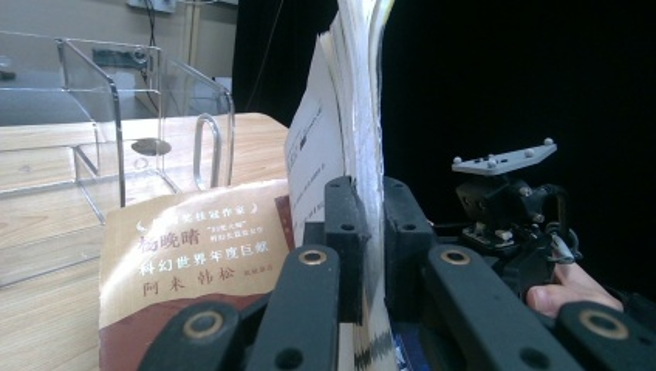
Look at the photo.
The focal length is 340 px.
[request] Can you tell how far the point at (65, 328) is from the camera, in centimetres? Reply in plain English.
[reply] The distance between the lens and the point at (65, 328) is 22.2 cm.
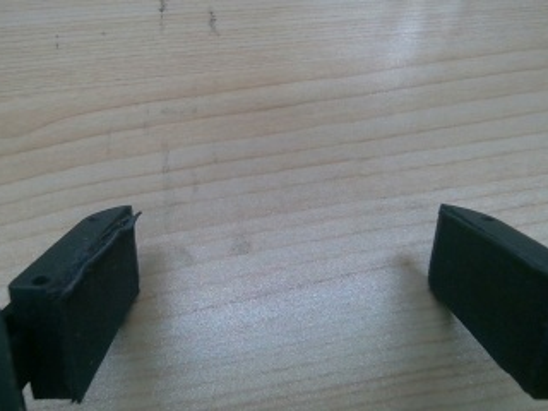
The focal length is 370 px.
[request] Can you tell how far the point at (365, 153) is from the camera, in centimetres? Reply in plain English.
[reply] The distance between the lens and the point at (365, 153) is 13.3 cm.
